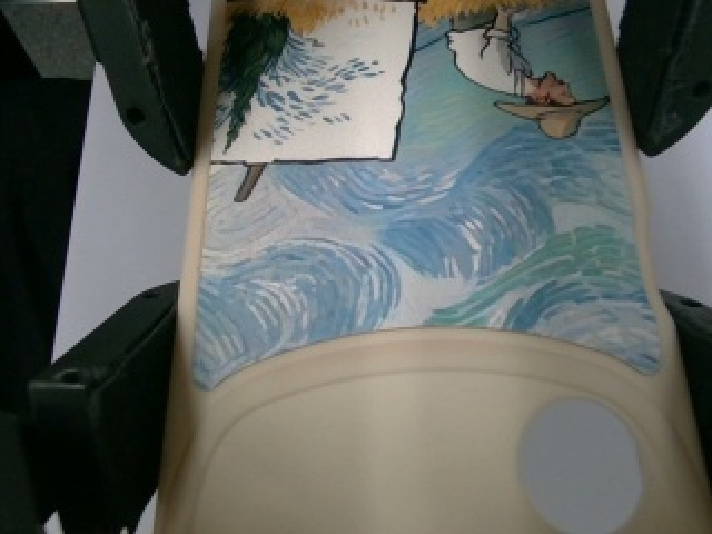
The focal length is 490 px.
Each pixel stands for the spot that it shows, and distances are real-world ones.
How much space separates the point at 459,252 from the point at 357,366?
0.021 metres

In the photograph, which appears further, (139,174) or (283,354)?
(139,174)

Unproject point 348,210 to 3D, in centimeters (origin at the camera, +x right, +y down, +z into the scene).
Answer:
(-0.1, -0.8, 7.1)

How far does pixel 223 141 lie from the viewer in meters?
0.078

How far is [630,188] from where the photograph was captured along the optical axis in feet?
0.232

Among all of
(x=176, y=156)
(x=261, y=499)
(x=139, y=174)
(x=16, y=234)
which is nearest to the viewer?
(x=261, y=499)

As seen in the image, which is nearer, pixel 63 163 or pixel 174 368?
pixel 174 368

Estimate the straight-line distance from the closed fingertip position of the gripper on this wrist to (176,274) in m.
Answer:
0.121

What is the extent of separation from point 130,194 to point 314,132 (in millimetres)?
163

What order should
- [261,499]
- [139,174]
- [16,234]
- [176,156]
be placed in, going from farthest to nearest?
[16,234]
[139,174]
[176,156]
[261,499]

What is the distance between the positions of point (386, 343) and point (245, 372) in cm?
1.9

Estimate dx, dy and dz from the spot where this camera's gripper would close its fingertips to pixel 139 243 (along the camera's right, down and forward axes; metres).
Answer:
(-0.101, -0.016, 0.091)

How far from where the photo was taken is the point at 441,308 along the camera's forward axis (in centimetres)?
6.5

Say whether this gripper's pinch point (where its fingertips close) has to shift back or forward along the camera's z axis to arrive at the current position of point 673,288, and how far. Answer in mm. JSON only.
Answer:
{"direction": "forward", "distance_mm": 82}

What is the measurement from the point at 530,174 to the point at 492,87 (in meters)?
0.016

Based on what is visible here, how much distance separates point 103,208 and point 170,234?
0.108 ft

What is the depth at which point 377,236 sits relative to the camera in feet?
0.226

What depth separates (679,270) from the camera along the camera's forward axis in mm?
197

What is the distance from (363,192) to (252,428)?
1.42 inches

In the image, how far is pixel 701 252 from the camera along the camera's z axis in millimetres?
199

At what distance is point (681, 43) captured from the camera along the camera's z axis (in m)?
0.071

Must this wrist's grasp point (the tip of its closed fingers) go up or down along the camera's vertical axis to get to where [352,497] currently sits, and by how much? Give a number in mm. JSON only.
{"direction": "down", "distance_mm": 21}

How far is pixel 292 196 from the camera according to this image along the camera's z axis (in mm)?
72

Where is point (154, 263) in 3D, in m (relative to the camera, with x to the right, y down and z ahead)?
(-0.083, -0.001, 0.201)

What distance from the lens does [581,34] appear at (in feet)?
0.257

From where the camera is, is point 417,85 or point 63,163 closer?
point 417,85

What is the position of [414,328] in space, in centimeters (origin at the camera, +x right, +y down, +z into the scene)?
(0.8, 0.8, 6.4)
